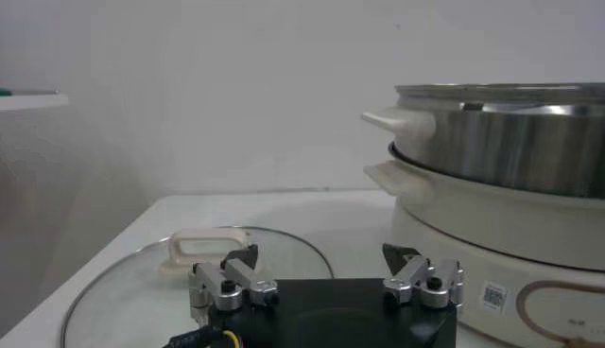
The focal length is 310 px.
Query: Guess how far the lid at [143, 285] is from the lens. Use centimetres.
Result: Roughly 35.9 centimetres from the viewpoint.
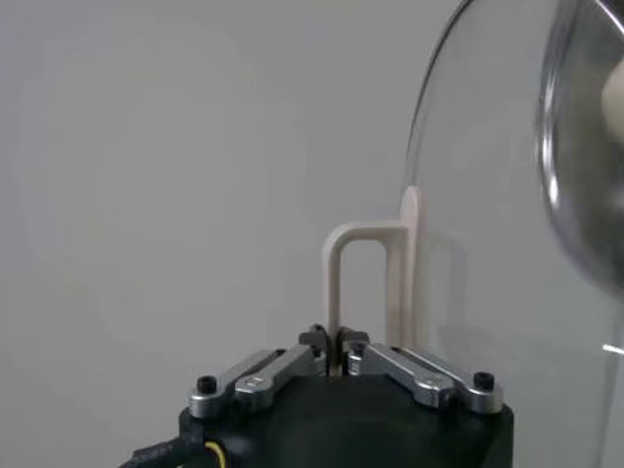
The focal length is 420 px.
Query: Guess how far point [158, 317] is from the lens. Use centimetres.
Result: Roughly 55.1 centimetres from the viewpoint.
